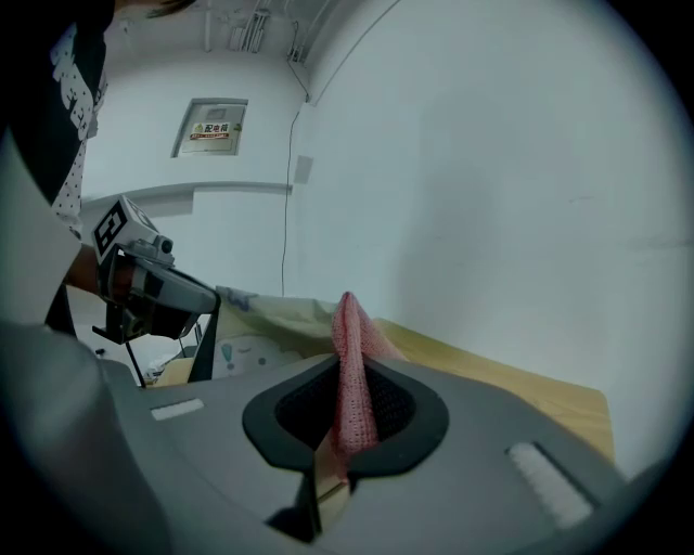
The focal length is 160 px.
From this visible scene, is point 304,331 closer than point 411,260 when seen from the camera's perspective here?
Yes

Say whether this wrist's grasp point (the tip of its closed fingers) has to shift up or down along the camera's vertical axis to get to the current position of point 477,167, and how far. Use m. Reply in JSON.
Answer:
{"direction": "up", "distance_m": 0.269}

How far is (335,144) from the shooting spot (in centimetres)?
69.9

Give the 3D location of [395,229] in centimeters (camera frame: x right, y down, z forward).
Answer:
(13.7, -13.3, 46.3)

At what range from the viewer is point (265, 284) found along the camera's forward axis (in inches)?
40.53

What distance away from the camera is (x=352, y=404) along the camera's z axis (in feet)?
0.272

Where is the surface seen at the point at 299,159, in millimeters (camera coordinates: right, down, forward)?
(-320, -750, 923)

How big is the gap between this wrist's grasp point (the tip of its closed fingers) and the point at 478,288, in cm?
32.3

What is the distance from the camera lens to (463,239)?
11.83 inches

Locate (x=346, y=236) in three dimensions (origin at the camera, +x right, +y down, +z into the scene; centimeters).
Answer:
(-1.0, -16.1, 68.9)

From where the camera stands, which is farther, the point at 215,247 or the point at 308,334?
the point at 215,247

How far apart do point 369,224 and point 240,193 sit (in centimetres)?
91.5

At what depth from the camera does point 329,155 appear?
2.501 feet

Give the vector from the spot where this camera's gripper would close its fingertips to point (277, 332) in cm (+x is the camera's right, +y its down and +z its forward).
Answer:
(-6.0, 0.1, 3.6)

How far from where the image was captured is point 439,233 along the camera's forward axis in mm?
346

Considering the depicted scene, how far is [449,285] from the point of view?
13.36 inches

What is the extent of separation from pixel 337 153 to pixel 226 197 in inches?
29.61

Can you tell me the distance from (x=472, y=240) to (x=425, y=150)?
25.7 cm

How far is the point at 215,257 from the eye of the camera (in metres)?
0.856

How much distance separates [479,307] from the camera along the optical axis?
0.281 m

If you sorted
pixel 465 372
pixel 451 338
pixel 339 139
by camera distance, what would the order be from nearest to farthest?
pixel 465 372, pixel 451 338, pixel 339 139

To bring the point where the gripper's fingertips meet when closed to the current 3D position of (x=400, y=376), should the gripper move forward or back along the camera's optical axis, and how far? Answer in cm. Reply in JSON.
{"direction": "back", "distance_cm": 3.1}

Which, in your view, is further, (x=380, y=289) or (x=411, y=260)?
(x=380, y=289)

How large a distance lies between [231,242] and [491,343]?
4.150 ft

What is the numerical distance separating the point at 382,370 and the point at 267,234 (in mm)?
1129

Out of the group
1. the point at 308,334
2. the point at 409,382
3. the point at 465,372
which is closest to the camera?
the point at 409,382

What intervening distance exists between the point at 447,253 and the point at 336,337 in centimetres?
34.0
